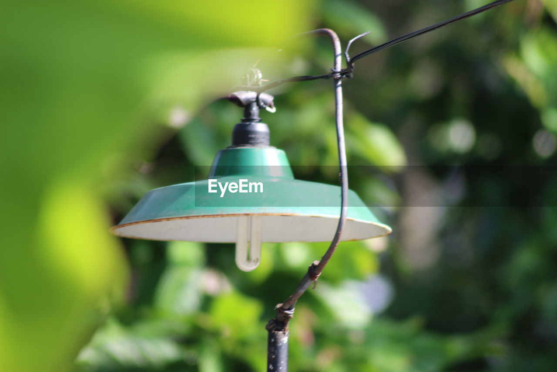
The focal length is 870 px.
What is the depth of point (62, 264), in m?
0.495
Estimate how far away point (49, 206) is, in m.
0.493
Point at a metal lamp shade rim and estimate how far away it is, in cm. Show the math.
Pixel: (277, 237)
Endpoints: (110, 230), (389, 228)
Size in pixels = √((389 − 110)² + (230 − 228)²) = 279 px
Real size ≈ 37.2 cm
Depth = focal length × real size ÷ size in pixels = 870 × 37.2 ÷ 279 = 116.0 cm
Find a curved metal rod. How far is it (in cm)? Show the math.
Pixel: (320, 265)
Endpoints: (284, 330), (338, 37)
Size in pixels = √((338 − 284)² + (330 − 37)²) = 298 px
Real size ≈ 33.6 cm
Depth = focal length × real size ÷ size in pixels = 870 × 33.6 ÷ 298 = 98.1 cm
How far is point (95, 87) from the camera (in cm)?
49.0
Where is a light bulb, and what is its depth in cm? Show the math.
Pixel: (250, 238)
Endpoints: (246, 271), (250, 216)
Size in pixels = √((250 − 246)² + (271 − 216)²) = 55 px
Real size ≈ 7.1 cm
Depth = focal length × real size ÷ size in pixels = 870 × 7.1 ÷ 55 = 112.3 cm
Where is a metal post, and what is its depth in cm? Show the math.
Pixel: (277, 351)
Endpoints: (275, 371), (279, 330)
Size in pixels = √((279 − 275)² + (371 − 330)²) = 41 px
Real size ≈ 4.8 cm
Depth = focal length × real size ÷ size in pixels = 870 × 4.8 ÷ 41 = 101.9 cm
